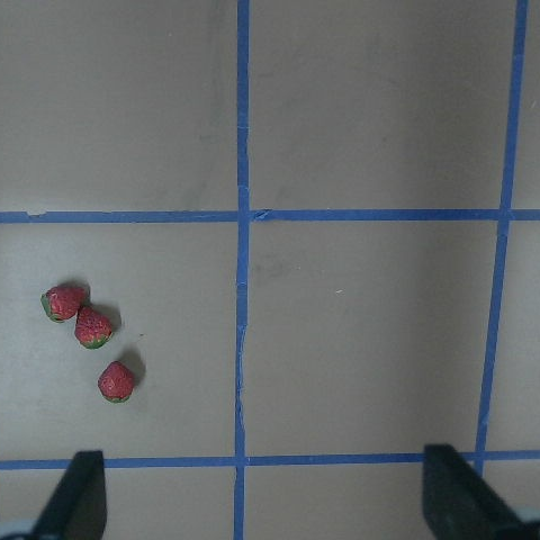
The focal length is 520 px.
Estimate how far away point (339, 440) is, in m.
0.51
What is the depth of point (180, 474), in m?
0.51
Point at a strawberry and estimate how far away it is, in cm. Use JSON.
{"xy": [115, 383], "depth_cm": 45.9}
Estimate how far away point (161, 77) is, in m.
0.44
